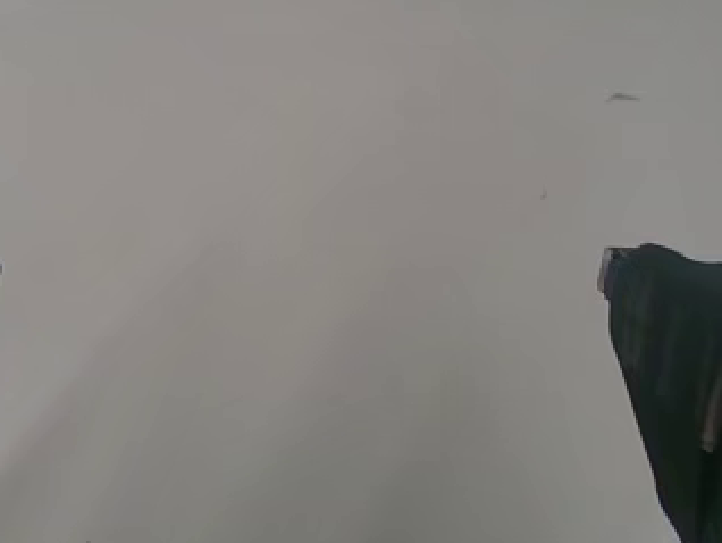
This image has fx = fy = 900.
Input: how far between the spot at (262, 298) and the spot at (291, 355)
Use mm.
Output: ~16 mm
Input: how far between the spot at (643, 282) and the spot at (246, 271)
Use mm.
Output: ~119 mm
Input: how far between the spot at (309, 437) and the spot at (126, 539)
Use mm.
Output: ~40 mm
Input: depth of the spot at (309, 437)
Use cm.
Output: ~17.9 cm
